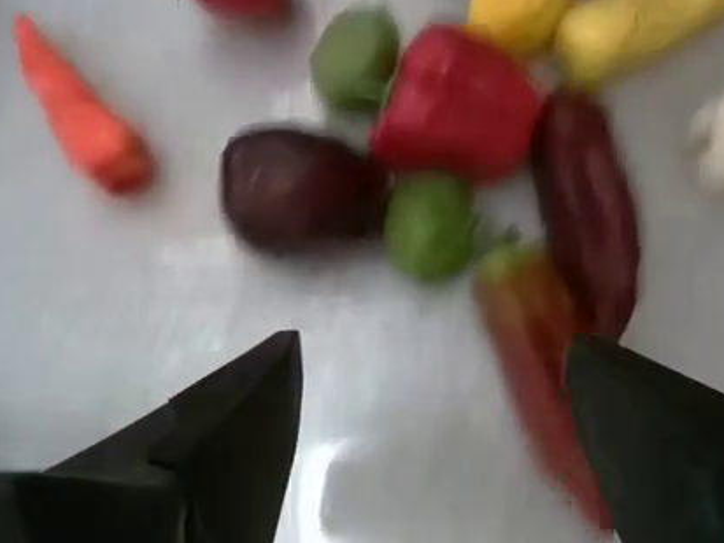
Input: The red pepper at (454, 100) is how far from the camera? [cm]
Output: 24.5 cm
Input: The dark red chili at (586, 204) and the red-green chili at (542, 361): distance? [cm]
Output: 7.4 cm
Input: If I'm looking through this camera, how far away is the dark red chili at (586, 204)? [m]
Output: 0.251 m
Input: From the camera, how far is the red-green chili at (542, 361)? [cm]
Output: 23.4 cm
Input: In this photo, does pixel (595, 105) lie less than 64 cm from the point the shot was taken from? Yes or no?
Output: yes
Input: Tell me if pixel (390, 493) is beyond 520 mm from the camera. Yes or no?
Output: no
